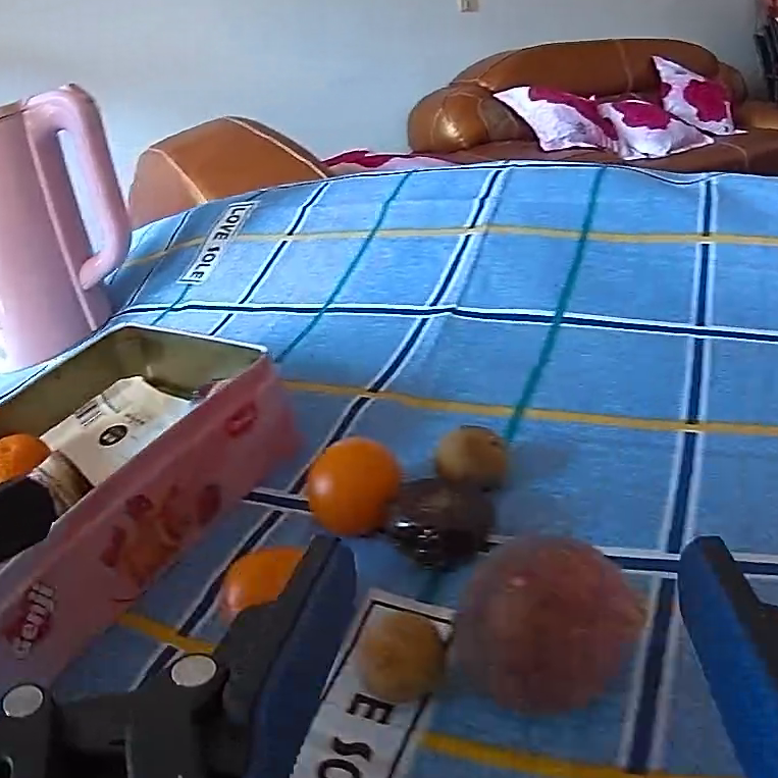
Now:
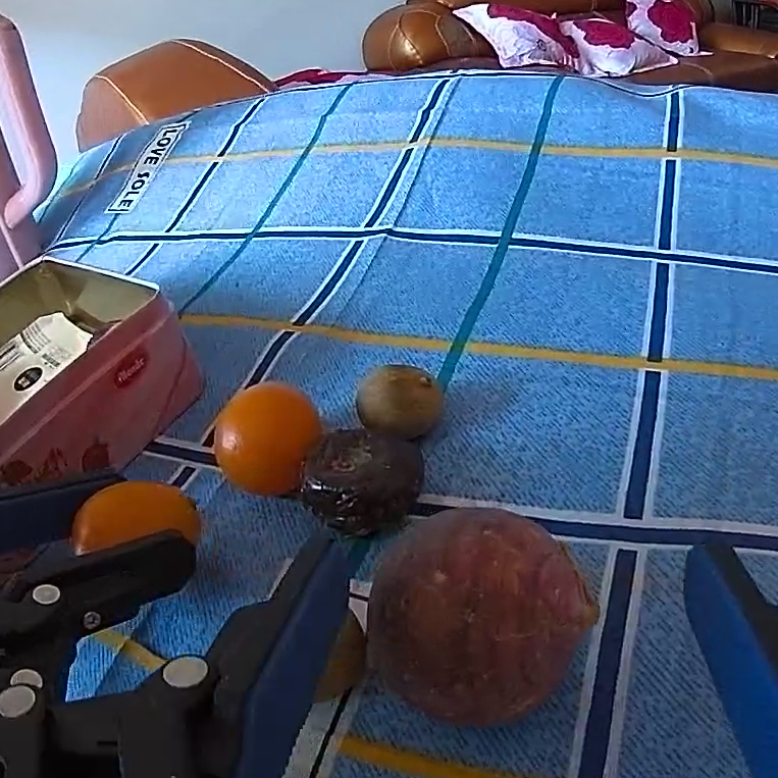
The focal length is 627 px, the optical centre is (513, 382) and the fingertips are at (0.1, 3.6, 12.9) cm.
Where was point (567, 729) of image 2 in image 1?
[618, 723]
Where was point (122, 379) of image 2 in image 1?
[235, 429]
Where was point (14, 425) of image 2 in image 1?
[131, 468]
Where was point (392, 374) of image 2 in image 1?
[462, 435]
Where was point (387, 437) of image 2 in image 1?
[462, 486]
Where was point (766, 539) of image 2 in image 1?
out of view
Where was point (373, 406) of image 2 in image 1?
[448, 460]
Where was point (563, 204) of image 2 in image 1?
[609, 287]
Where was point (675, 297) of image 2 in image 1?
[710, 368]
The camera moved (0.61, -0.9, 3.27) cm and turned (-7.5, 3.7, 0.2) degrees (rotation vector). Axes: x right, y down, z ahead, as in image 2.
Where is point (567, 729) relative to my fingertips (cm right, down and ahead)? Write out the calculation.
Same point in image 1: (618, 723)
Lens distortion: large, but it mostly cancels out here
With the camera's turn undone = (618, 723) rotated by (7.5, -3.7, -0.2) degrees = (573, 621)
Shift in y = 621 - 729 = -108 px
Pixels from centre = 621 - 382 = 239 px
Depth = (focal length × move down - pixels from centre × move ahead) / shift = (627 × (-0.9) - 239 × 3.27) / (-108) = (-564.3 - 781.53) / (-108) = -1345.83 / (-108) = 12.5 cm
Right of the camera ≈ 1.2 cm
Down from the camera ≈ 7.8 cm
Offset = (right, down, depth) - fingertips = (1.2, 7.8, 12.5) - (0.1, 3.6, 12.9) = (1.1, 4.2, -0.4) cm
If I closed now, would that point be between the fingertips? no
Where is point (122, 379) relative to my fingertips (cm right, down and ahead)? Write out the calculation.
Same point in image 1: (235, 429)
Lens distortion: too large to triangulate
Estimated depth ≈ 19.9 cm
Right of the camera ≈ -14.4 cm
Down from the camera ≈ -0.1 cm
Offset = (right, down, depth) - fingertips = (-14.4, -0.1, 19.9) - (0.1, 3.6, 12.9) = (-14.5, -3.7, 7.0) cm
If I closed now, would that point be between the fingertips? no
